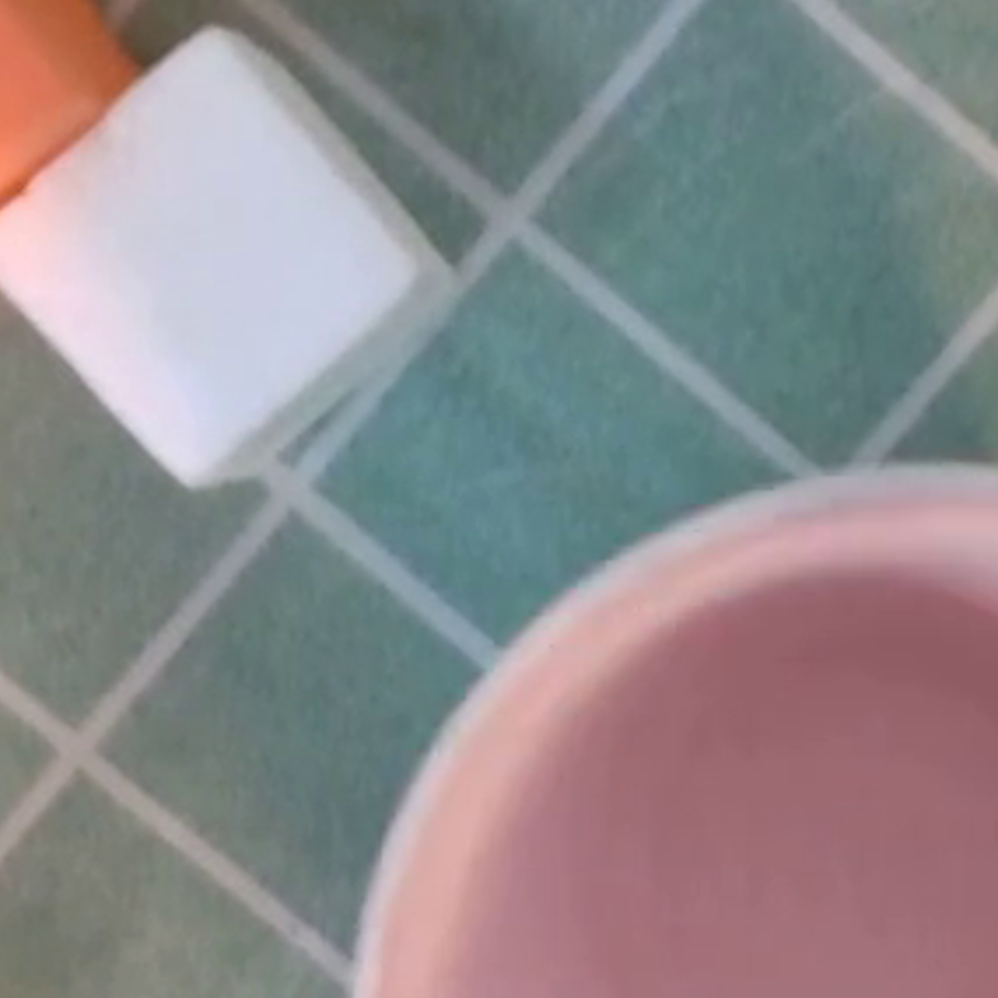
### What's the actual width across the white block located at x=215, y=257? Roughly is fine.
38 millimeters

### Estimate the camera's range to the white block located at x=215, y=257. Roughly is fine.
229 millimeters

### Looking at this photo, what's the depth of the pink cup located at x=870, y=894? Roughly is fine.
249 millimeters

### Estimate, in the real 3D scene, the distance from the pink cup located at x=870, y=894 to the white block located at x=215, y=257. Roughly is fine.
104 millimeters

